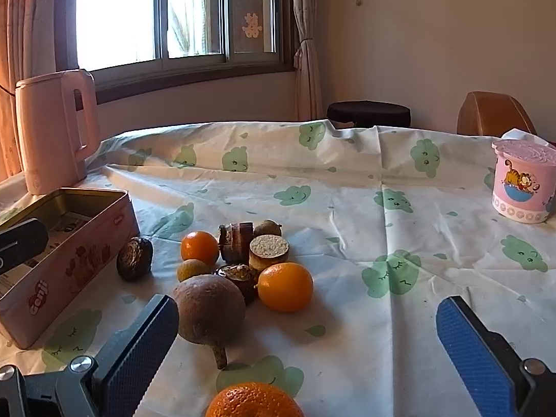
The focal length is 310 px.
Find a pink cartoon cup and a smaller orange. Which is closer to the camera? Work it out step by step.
Pink cartoon cup: at (527, 170), depth ≈ 29.3 cm
Smaller orange: at (284, 284), depth ≈ 20.7 cm
Depths: 20.7 < 29.3
Answer: smaller orange
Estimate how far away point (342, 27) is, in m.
2.314
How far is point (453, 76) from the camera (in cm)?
207.1
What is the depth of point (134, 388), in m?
0.067
